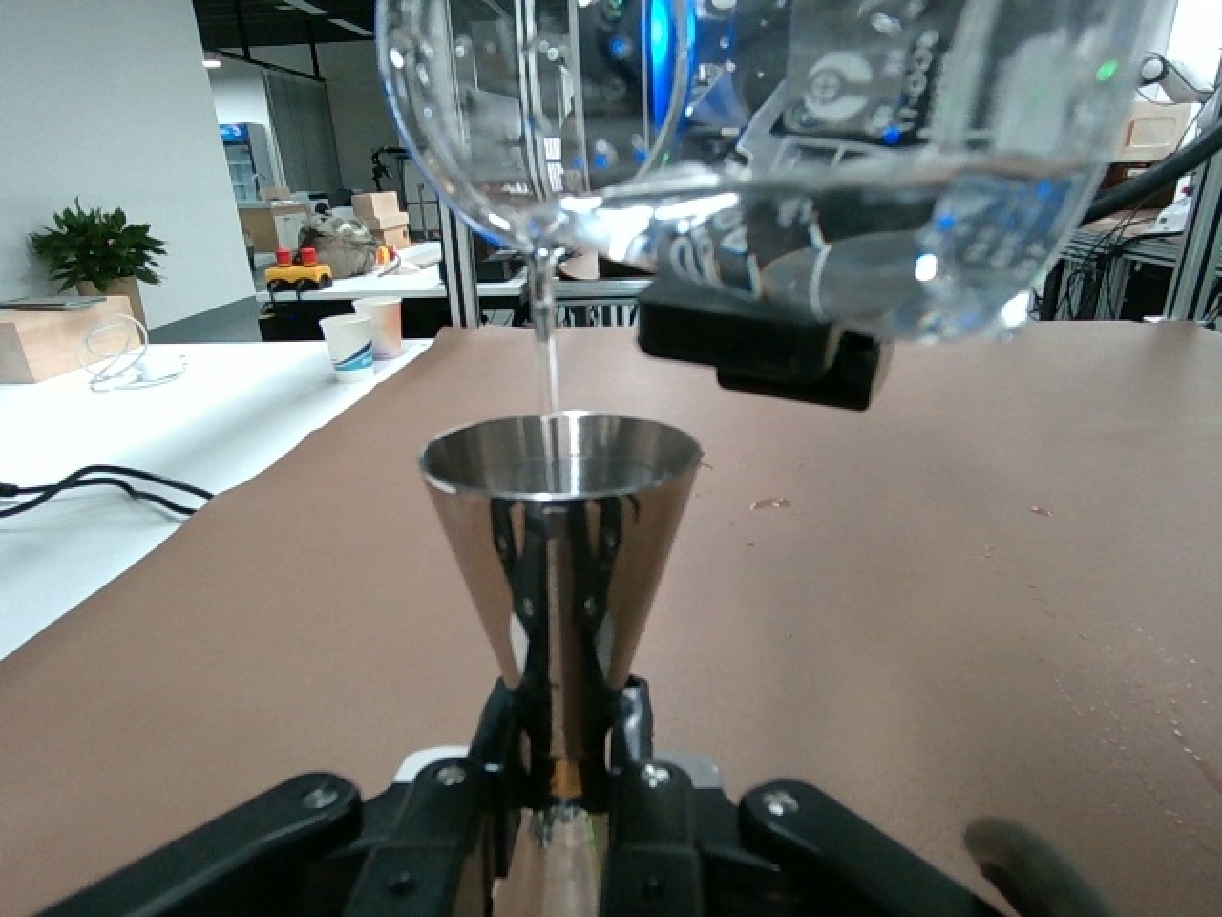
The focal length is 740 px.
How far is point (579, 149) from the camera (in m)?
0.13
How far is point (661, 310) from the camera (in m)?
0.17
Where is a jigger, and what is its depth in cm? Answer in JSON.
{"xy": [562, 505], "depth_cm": 10.3}
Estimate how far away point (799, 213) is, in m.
0.14
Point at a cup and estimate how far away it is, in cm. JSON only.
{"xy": [384, 310], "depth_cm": 109.9}
